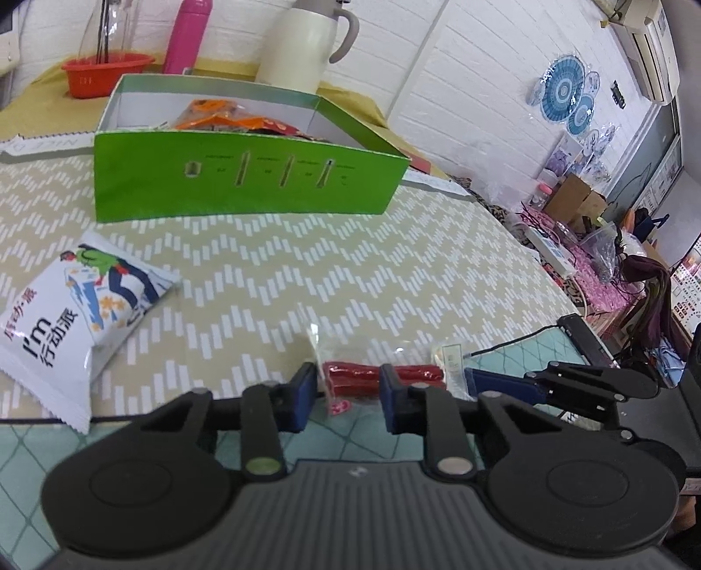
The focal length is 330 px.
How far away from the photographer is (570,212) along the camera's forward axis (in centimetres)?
123.6

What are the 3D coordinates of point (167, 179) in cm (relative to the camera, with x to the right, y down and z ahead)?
(-13.1, -7.5, 18.2)

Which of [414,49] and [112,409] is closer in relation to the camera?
[112,409]

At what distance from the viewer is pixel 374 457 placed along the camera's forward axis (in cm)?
14.6

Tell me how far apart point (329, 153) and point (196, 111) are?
10.9 centimetres

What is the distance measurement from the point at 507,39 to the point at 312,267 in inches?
38.51

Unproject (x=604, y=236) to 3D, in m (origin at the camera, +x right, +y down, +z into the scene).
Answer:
(0.979, -0.220, 1.033)

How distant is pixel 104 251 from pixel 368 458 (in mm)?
177

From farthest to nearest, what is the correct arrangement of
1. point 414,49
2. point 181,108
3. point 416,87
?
point 416,87 > point 414,49 > point 181,108

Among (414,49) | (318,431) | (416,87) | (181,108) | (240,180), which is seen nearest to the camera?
(318,431)

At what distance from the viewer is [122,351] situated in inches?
4.96

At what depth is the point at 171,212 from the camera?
203 millimetres

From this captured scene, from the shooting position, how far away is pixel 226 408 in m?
0.090

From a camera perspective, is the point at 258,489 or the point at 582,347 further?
the point at 582,347

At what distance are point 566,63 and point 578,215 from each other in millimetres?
690

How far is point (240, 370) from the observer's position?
0.497ft

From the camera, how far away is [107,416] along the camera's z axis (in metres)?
0.102

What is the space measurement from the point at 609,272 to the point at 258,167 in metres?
1.303

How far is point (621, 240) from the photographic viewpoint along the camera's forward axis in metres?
1.242

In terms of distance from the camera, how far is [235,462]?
11.5 cm

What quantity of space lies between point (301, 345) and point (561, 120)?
1.409 metres

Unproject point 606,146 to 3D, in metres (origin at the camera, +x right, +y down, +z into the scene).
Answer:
(1.351, -0.801, 1.285)

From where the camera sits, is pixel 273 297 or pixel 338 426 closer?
pixel 338 426
